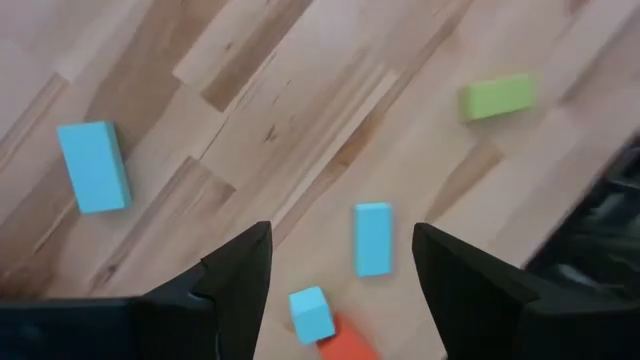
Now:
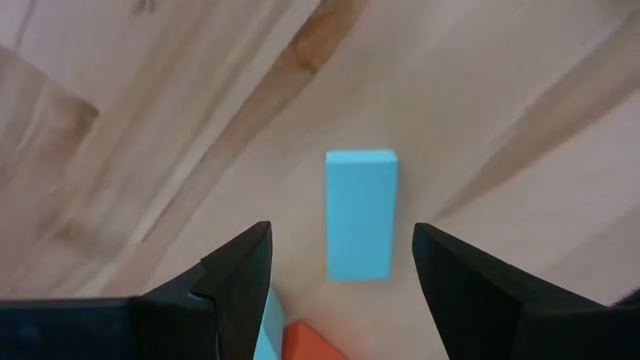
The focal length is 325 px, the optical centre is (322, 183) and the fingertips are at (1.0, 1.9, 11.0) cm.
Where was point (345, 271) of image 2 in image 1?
[369, 269]
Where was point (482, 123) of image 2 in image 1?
[427, 186]
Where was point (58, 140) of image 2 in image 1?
[208, 206]
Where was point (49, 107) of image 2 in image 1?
[208, 189]
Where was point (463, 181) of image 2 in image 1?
[422, 216]
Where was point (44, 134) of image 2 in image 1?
[200, 205]
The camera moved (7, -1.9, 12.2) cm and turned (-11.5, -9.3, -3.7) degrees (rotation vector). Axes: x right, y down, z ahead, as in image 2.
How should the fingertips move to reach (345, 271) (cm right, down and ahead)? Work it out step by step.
In image 1: (369, 269)
Lens distortion: small
With the camera's turn undone = (369, 269) rotated by (11.5, 9.3, 3.7) degrees = (419, 208)
Parallax in x = 419 - 345 = 74 px
Pixels from centre = 419 - 322 = 97 px
Depth = (focal length * move right - pixels from centre * move ahead) / parallax = (325 * 7 - 97 * 12.2) / 74 = (2275 - 1183.4) / 74 = 1091.6 / 74 = 14.8 cm
Right of the camera = (x - centre x) * depth / focal length = (345 - 322) * 14.8 / 325 = 1.0 cm
Down from the camera = (y - centre y) * depth / focal length = (271 - 183) * 14.8 / 325 = 4.0 cm
Offset = (right, down, depth) - fingertips = (1.0, 4.0, 14.8) - (1.0, 1.9, 11.0) = (0.0, 2.1, 3.8) cm
Would closing now pinch that exact spot? no
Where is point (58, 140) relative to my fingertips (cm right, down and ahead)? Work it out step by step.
In image 1: (208, 206)
Lens distortion: small
With the camera's turn undone = (208, 206) rotated by (11.5, 9.3, 3.7) degrees = (265, 135)
Parallax in x = 265 - 58 = 207 px
Pixels from centre = 265 - 322 = -57 px
Depth = (focal length * move right - pixels from centre * move ahead) / parallax = (325 * 7 - (-57) * 12.2) / 207 = (2275 - (-695.4)) / 207 = 2970.4 / 207 = 14.3 cm
Right of the camera ≈ -11.8 cm
Down from the camera ≈ -1.9 cm
Offset = (right, down, depth) - fingertips = (-11.8, -1.9, 14.3) - (1.0, 1.9, 11.0) = (-12.8, -3.8, 3.3) cm
Would closing now pinch that exact spot? no
